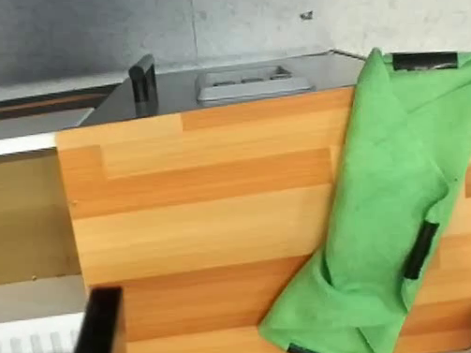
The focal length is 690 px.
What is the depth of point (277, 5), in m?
1.10
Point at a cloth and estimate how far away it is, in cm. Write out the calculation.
Pixel: (419, 109)
Opposite edges: (337, 183), (444, 226)
Size in the image = √((444 − 337)² + (226 − 183)²) = 115 px
Physical size ≈ 9.4 cm
Distance from the camera = focal length × physical size / size in the image = 690 × 9.4 / 115 = 56.4 cm
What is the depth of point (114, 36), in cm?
112.5
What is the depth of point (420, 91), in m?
0.55
